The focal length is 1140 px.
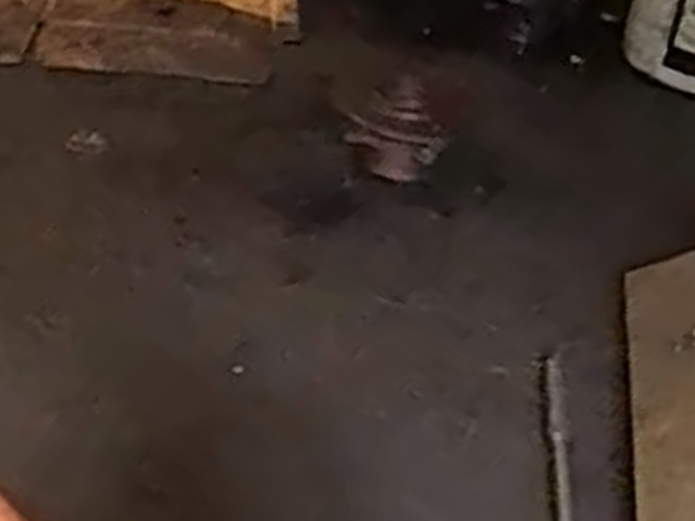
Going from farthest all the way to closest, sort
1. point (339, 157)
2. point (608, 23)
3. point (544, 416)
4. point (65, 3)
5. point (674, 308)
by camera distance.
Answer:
point (608, 23) → point (65, 3) → point (339, 157) → point (674, 308) → point (544, 416)

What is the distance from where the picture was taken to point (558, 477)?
2.684 feet

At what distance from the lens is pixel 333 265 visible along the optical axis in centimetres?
103.1

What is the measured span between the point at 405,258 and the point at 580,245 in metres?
0.179

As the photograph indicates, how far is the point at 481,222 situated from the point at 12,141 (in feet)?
1.652

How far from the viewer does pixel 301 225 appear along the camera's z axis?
3.542 ft

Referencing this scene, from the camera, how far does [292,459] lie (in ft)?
2.887

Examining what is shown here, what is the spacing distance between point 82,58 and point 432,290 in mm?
560

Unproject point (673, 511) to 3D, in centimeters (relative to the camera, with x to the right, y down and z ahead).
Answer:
(21.1, 16.4, 75.8)

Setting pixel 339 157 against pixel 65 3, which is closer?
pixel 339 157

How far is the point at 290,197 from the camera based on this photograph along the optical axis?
3.718 ft

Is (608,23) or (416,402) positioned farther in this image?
(608,23)

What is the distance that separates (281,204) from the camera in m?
1.117

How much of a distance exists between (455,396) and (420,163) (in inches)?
13.10

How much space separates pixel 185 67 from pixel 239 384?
588 millimetres

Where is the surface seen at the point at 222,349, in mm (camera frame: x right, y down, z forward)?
(-101, 72, 914)

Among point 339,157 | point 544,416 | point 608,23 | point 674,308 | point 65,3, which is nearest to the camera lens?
point 544,416

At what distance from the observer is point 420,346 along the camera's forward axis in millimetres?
951

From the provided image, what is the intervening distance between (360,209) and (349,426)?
1.039 feet

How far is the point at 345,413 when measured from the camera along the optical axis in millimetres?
883

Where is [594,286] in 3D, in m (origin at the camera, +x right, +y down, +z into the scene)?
(0.225, 0.024, 1.063)

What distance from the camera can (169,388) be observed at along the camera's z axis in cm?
92.5

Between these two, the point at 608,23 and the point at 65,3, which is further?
the point at 608,23
